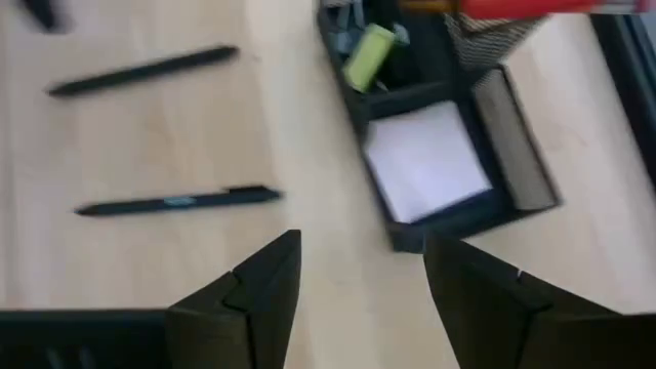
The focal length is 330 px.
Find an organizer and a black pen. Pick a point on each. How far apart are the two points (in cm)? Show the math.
Organizer: at (436, 70), depth ≈ 23.0 cm
Black pen: at (253, 194), depth ≈ 24.2 cm
Gap across the image ≈ 15.6 cm
Depth gap = 24.2 - 23.0 = 1.2 cm
Total distance = √(gap across the image² + depth gap²) = √(15.6² + 1.2²) = 15.6 cm
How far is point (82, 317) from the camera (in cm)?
3.5
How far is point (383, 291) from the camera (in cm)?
24.3
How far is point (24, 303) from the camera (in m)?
0.225
